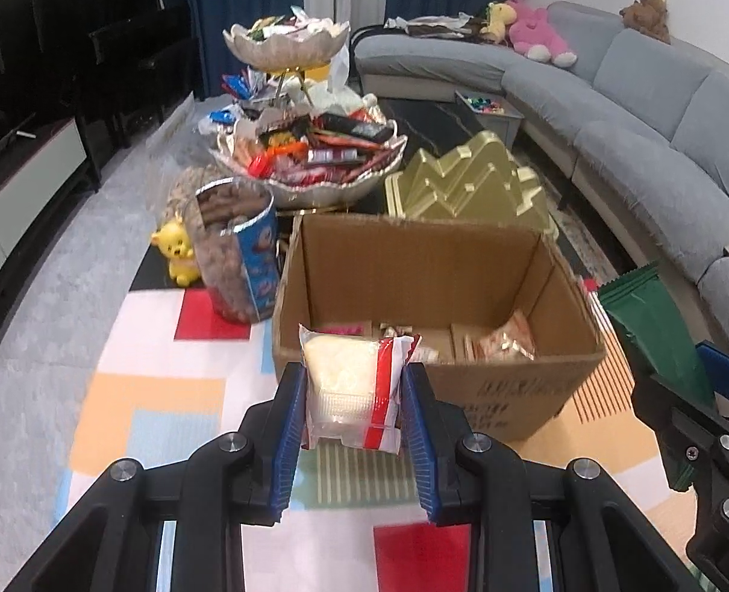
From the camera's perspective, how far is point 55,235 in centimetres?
114.2

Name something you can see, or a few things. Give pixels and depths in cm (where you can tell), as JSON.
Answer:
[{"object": "tall snack jar", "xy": [238, 256], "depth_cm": 34.4}, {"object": "open cardboard box", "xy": [539, 371], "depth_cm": 22.3}, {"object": "yellow toy", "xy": [176, 247], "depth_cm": 41.7}, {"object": "gold mountain-shaped lidded container", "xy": [467, 190], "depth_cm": 37.7}, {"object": "grey sofa", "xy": [690, 112]}, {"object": "two-tier silver dish", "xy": [298, 172], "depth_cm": 45.8}]

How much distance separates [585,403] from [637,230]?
83.2cm

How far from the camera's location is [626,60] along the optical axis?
50.04 inches

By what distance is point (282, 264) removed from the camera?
1.293 ft

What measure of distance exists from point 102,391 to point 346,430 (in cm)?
37.7

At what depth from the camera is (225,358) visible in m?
0.386

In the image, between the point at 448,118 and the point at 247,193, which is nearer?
the point at 247,193

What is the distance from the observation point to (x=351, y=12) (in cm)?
193.8

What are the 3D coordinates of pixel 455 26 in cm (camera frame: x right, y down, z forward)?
(53.6, -153.7, 166.7)

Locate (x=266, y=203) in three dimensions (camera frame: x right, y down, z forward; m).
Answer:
(-0.102, -0.097, 0.370)

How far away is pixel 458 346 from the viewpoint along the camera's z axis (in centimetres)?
39.7

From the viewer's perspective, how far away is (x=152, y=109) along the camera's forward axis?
1.527 m

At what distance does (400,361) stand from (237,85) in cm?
86.1

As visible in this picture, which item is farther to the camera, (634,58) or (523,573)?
(634,58)

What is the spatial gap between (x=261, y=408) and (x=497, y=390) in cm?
19.2

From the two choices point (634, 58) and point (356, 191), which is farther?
point (634, 58)

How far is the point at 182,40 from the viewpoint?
1700mm
